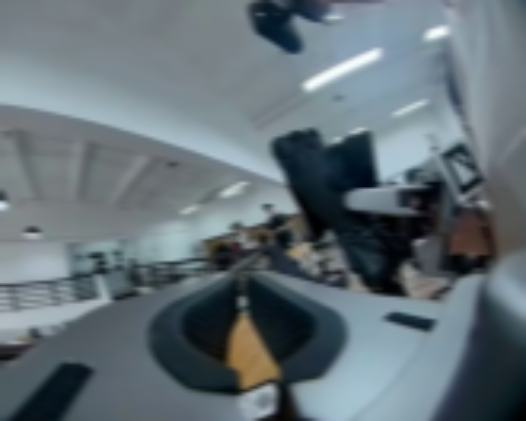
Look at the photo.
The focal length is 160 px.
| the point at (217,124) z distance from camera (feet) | 6.2 |
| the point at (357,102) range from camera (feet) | 11.6 |
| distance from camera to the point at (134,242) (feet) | 16.5 |
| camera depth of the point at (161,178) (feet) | 13.6 |
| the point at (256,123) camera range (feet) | 10.4 |
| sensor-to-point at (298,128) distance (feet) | 13.3 |
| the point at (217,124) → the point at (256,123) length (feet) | 5.2 |
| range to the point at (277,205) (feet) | 19.8 |
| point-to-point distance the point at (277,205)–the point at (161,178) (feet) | 13.7 |
